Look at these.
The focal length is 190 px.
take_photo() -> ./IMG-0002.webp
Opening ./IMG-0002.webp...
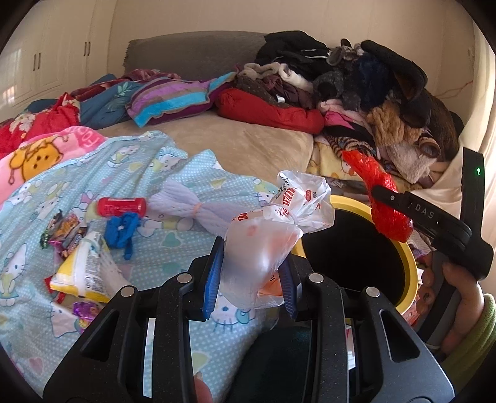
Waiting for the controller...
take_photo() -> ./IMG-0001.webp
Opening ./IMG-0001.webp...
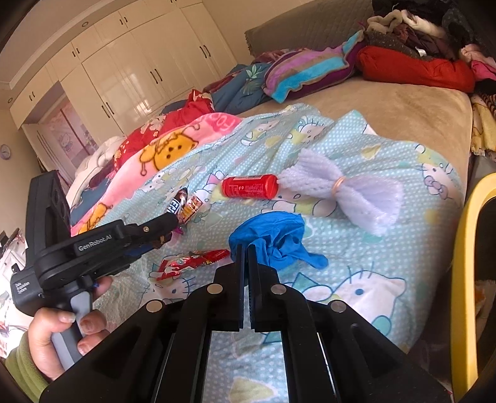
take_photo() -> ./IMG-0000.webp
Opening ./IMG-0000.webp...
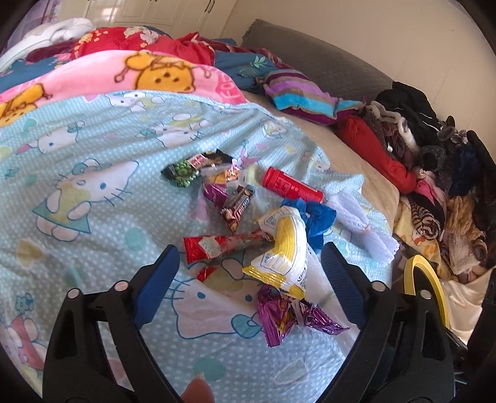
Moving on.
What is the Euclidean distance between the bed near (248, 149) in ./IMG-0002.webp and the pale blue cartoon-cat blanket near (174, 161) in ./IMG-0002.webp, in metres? 0.230 m
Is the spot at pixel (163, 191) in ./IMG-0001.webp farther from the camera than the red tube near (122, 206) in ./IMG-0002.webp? yep
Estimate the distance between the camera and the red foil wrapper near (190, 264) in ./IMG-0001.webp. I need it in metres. 0.207 m
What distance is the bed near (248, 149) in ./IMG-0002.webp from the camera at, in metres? 0.551 m
